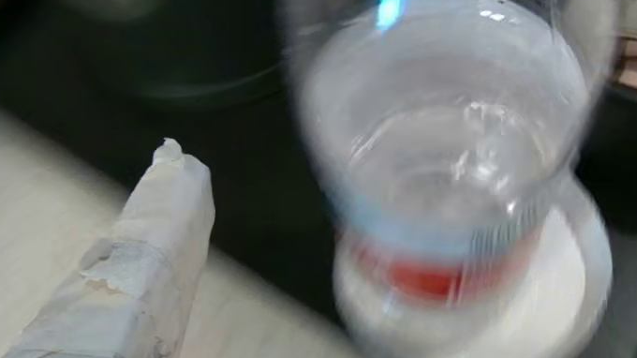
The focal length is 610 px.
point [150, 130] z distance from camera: 12.1 in.
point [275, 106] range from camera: 11.8 in.
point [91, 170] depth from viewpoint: 12.0 in.
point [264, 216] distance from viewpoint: 10.8 in.
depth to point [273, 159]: 11.3 in.
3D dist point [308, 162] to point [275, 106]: 1.4 in.
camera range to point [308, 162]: 11.1 in.
